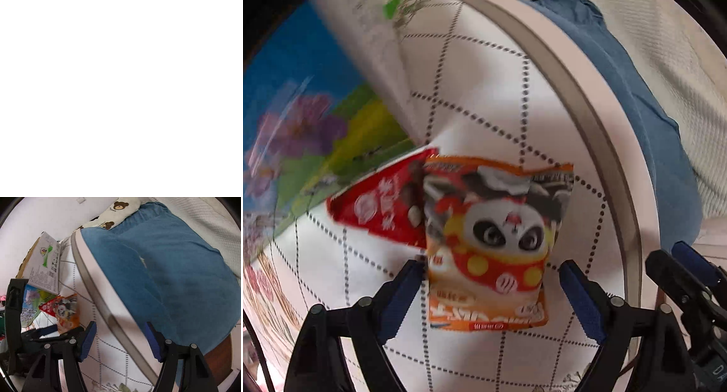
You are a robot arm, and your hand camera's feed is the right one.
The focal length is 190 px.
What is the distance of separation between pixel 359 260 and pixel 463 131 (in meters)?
0.10

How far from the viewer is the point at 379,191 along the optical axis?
0.315 feet

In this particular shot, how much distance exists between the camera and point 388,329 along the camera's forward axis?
5.9 cm

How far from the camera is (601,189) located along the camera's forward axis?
3.89 inches

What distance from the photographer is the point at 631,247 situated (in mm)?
102

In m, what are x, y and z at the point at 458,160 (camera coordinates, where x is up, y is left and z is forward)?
(0.018, 0.014, 0.097)

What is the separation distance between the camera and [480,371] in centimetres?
10.1

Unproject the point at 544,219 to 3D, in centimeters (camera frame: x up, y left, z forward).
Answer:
(-1.1, -3.0, 9.2)

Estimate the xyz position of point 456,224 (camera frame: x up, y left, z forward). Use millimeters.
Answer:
(-14, 14, 93)

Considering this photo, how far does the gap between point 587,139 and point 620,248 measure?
7.5cm

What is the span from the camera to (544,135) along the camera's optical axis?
0.10 metres

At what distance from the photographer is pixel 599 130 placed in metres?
0.10

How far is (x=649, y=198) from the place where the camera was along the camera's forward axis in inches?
3.79

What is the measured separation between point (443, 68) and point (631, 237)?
164mm

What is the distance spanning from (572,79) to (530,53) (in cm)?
3.0

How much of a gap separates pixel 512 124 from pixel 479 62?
0.05 meters

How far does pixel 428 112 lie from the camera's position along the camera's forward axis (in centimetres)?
9.9

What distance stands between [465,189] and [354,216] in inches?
2.71
